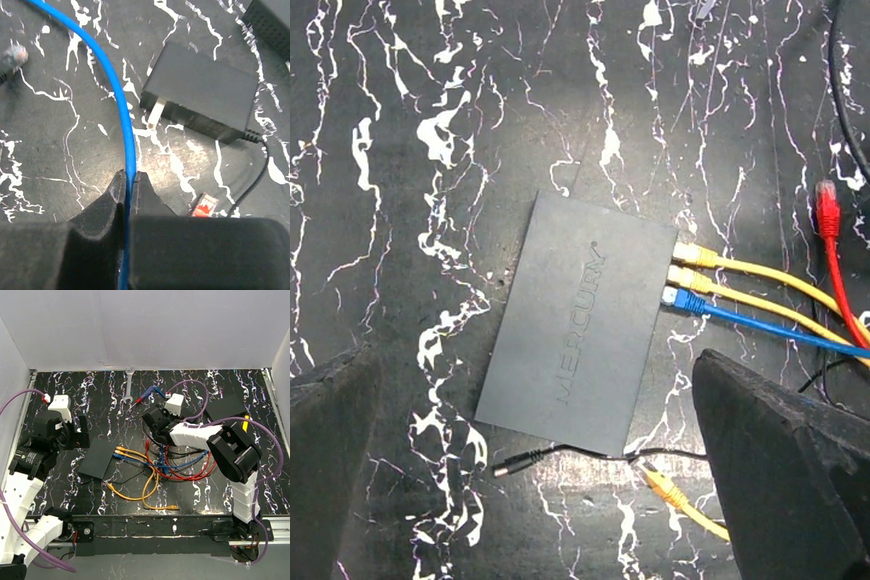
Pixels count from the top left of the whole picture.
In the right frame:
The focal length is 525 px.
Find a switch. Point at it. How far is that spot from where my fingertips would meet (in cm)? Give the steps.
Where the fingertips would meet: at (535, 357), depth ~ 14.9 cm
Switch: at (580, 320), depth ~ 34.4 cm
Ahead = object depth - fingertip depth = 34.4 - 14.9 = 19.5 cm
Right of the fingertips ~ 2.6 cm
Down from the fingertips ~ -0.1 cm
Straight-line distance = sqrt(ahead**2 + right**2 + down**2) = sqrt(19.5**2 + 2.6**2 + (-0.1)**2) = 19.7 cm
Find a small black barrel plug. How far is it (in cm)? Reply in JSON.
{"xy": [510, 464], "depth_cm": 35.4}
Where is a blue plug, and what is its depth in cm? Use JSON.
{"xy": [682, 300], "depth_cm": 35.9}
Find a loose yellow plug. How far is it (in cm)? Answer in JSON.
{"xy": [660, 483], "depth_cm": 34.9}
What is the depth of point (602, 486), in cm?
36.1
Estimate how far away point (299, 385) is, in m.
0.11
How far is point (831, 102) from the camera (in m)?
0.40
